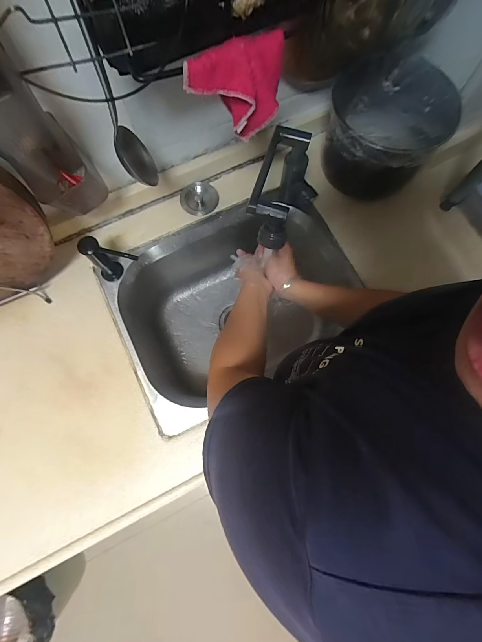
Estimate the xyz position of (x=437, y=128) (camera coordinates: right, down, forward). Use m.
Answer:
(0.351, -0.346, 0.541)

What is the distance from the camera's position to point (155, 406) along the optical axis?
571mm

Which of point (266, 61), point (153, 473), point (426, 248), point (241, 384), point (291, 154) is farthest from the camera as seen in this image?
point (426, 248)

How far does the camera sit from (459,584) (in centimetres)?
8.8

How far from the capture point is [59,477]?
547mm

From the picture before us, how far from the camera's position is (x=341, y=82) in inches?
23.62

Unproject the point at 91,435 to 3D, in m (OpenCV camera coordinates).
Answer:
(-0.282, 0.216, 0.561)

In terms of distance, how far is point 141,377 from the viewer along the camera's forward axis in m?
0.586

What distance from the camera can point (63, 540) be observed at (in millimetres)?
505

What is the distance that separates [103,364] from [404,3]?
69.3 centimetres

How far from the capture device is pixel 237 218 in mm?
692

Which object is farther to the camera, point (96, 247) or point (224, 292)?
point (224, 292)

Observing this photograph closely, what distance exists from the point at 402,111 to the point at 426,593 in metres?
0.728

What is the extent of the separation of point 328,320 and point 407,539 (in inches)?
20.64

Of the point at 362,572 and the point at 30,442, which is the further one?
the point at 30,442

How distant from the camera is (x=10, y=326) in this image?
614 millimetres

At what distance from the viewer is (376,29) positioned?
384mm

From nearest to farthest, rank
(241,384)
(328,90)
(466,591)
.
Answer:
(466,591) < (241,384) < (328,90)

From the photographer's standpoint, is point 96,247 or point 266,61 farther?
point 96,247

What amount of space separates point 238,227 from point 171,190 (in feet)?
0.558

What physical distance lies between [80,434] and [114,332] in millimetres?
202

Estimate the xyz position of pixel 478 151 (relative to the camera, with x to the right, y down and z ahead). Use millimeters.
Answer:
(604, -431, 763)

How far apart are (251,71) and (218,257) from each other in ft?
1.564
